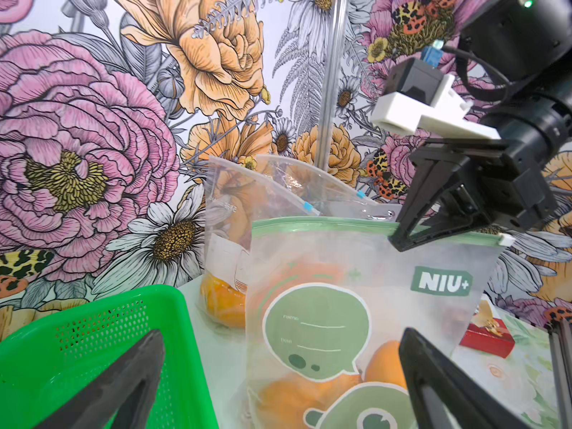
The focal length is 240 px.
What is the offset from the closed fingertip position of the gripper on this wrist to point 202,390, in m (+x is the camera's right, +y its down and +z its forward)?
(-0.110, 0.171, 0.229)

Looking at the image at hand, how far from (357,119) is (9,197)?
0.83 m

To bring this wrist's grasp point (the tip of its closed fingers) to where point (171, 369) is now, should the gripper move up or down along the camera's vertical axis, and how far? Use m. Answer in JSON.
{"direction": "down", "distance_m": 0.210}

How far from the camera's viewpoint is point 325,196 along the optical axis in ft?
1.67

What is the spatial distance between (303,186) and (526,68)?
36.6cm

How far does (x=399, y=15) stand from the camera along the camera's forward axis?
2.089 ft

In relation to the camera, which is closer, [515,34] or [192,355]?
[515,34]

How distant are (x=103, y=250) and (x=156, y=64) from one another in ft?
1.10

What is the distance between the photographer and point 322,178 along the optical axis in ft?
1.62

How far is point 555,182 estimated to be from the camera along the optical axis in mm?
546

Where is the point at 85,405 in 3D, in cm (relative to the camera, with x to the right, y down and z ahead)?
(-5.1, 4.6, 6.3)

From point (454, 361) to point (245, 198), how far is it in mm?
516

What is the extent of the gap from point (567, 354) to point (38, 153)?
1041 millimetres

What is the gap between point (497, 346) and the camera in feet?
1.64

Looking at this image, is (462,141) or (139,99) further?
(139,99)

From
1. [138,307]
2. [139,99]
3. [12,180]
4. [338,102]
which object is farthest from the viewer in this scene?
[338,102]

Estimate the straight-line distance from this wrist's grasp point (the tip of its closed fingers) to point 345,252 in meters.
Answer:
0.16

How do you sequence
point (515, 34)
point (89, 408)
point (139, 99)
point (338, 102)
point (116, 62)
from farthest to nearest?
point (338, 102) → point (139, 99) → point (116, 62) → point (515, 34) → point (89, 408)

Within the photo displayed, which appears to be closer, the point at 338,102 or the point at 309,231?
the point at 309,231

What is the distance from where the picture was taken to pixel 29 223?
362 millimetres

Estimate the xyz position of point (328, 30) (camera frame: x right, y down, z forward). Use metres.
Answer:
(0.131, -0.538, 0.737)

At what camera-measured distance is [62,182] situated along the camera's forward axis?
37.6 centimetres

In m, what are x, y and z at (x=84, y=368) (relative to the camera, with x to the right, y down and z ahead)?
(-0.348, 0.249, 0.421)

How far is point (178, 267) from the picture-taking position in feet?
1.96

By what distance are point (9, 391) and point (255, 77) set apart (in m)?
0.68

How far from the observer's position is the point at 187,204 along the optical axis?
0.56 metres

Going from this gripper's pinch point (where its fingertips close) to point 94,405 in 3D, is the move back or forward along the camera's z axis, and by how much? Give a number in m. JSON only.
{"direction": "back", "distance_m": 0.033}
